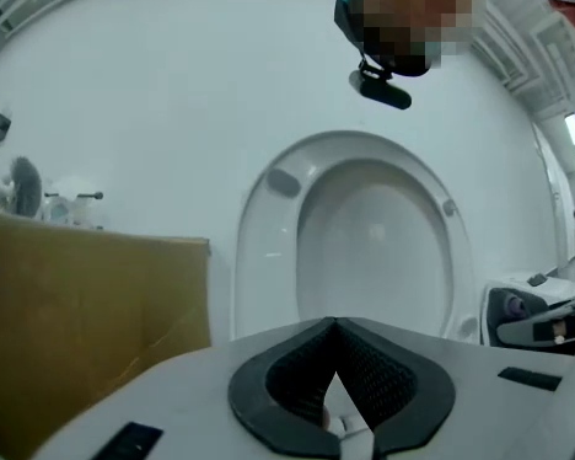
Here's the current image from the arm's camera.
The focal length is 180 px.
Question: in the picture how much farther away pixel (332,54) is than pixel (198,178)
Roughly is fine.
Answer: Around 4 in deeper.

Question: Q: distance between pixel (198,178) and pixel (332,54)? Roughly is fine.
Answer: Best guess: 25 in.

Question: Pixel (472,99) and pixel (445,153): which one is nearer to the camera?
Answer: Pixel (445,153) sits closer.

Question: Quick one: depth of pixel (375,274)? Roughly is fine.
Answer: That's 8 in.

